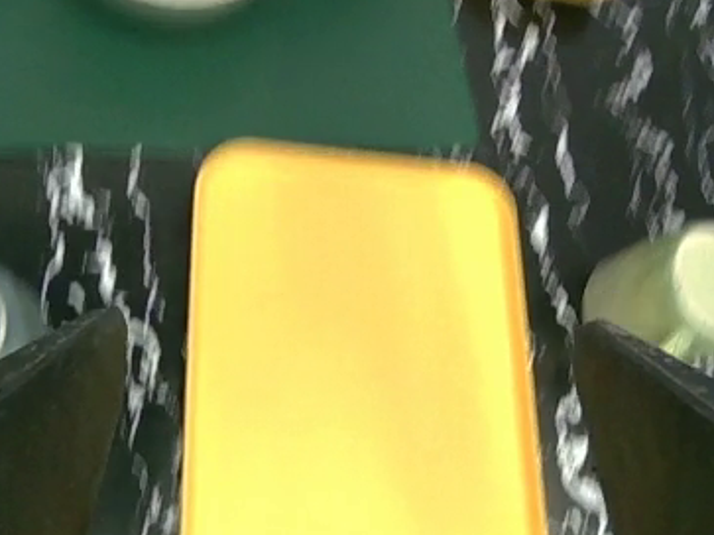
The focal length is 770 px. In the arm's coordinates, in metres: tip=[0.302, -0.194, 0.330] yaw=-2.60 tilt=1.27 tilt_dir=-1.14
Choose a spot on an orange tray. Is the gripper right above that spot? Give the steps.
Orange tray: at (366, 524)
Going straight down, the gripper lands at: (176, 470)
Offset right in the image ≈ 0.111 m
Offset up in the image ≈ -0.026 m
Image right, in the arm's axes = (cos(yaw), sin(yaw)) = (cos(-2.60), sin(-2.60)) = (-0.857, -0.516)
Image up, in the arm's axes = (-sin(yaw), cos(yaw)) = (0.516, -0.857)
Move = offset right × image right + offset up × image up = 0.111 × (-0.857, -0.516) + (-0.026) × (0.516, -0.857) = (-0.109, -0.035) m
New position = tip + move = (0.302, -0.194) + (-0.109, -0.035) = (0.193, -0.229) m
Length of the move = √((-0.109)² + (-0.035)²) = 0.114 m
Lined up (within 0.02 m)? 0.114 ≥ 0.02, so no
